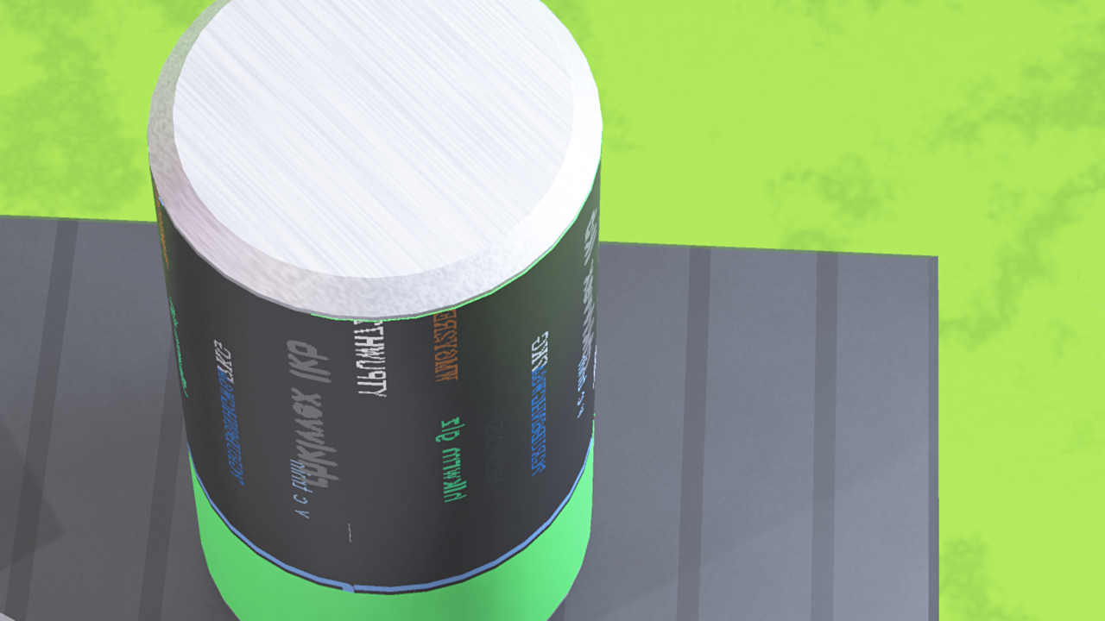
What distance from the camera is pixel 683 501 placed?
0.694 m

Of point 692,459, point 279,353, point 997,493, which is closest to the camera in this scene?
point 279,353

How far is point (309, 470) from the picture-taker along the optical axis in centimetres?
61.4

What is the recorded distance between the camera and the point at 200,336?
60.3 cm

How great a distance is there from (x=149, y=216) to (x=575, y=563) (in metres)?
0.828

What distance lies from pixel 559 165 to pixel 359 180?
2.9 centimetres

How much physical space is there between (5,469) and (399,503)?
105 mm

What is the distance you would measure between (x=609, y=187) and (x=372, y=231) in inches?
36.19

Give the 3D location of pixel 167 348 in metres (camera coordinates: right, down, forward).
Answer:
(-0.067, 0.007, 0.710)

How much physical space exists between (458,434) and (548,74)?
2.21 inches

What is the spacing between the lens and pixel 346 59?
593mm

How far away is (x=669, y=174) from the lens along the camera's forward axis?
4.915 ft

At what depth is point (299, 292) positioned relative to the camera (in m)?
0.575

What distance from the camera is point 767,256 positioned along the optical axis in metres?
0.721

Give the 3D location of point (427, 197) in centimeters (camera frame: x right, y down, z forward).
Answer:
(-1.8, -1.6, 58.0)

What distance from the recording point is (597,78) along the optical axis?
1.521 metres

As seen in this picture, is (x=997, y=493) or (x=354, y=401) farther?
(x=997, y=493)

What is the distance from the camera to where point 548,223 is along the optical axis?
58.1cm

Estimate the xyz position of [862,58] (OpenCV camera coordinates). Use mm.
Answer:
(116, -95, 1527)

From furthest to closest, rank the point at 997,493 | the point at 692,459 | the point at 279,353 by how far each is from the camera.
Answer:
1. the point at 997,493
2. the point at 692,459
3. the point at 279,353

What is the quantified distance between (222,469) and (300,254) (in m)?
0.069

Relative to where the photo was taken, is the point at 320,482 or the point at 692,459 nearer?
the point at 320,482
